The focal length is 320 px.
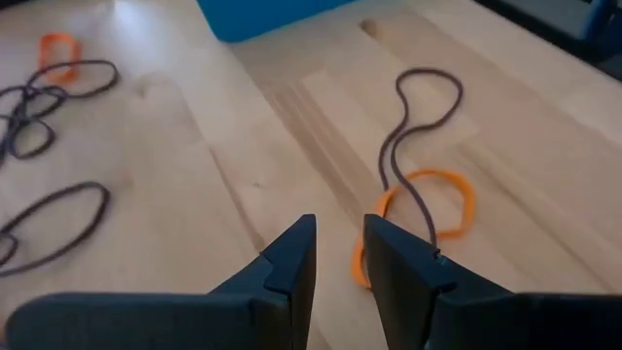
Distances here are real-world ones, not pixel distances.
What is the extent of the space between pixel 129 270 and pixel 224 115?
0.344ft

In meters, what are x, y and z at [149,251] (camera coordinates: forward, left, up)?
(0.156, 0.082, -0.036)

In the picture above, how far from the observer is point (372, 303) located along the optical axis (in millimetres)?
131

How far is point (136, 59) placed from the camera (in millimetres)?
249

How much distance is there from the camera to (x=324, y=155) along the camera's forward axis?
0.177m

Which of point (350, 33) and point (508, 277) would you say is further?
point (350, 33)

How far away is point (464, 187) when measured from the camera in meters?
0.155

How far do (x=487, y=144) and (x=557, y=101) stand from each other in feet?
0.181

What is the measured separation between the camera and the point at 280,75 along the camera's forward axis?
0.719ft

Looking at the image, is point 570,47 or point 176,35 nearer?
point 570,47

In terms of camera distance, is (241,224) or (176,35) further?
(176,35)

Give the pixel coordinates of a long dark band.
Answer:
(413, 126)

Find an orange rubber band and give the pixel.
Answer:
[417,219]

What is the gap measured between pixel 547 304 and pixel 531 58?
0.223 m

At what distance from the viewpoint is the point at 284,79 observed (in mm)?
217

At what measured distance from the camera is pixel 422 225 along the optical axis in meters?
0.148

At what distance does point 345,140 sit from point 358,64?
0.224ft

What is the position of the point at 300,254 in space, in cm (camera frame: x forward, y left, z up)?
(7.4, 0.3, -1.8)

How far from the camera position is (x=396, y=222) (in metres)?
0.150
